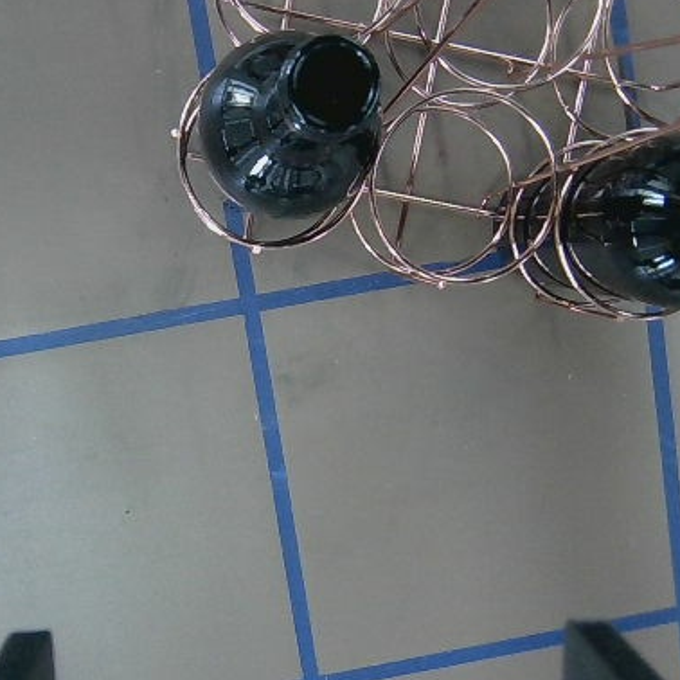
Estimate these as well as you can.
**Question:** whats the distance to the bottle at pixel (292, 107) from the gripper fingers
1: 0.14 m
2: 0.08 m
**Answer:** 1

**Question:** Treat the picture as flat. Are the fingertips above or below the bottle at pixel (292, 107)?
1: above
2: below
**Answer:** 2

